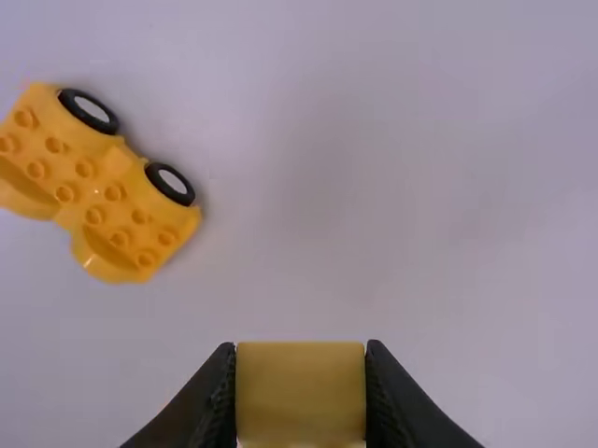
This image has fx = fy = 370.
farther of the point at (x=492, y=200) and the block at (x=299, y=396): the point at (x=492, y=200)
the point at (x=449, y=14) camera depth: 17 centimetres
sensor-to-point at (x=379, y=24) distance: 17 centimetres
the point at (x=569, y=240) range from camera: 20 centimetres
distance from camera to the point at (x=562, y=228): 20 centimetres
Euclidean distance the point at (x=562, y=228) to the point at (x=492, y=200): 4 centimetres
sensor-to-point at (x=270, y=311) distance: 22 centimetres
